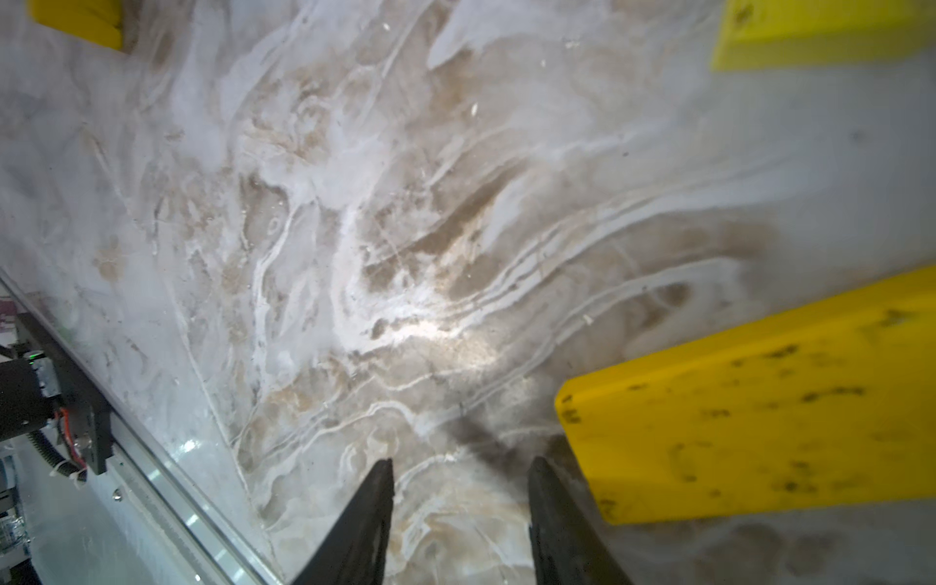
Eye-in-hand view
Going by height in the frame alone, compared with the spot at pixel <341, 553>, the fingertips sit higher.
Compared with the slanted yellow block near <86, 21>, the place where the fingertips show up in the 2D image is lower.
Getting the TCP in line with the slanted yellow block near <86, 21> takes 18.8 centimeters to the left and 12.7 centimeters up.
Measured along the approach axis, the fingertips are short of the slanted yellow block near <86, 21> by 13.7 centimeters.
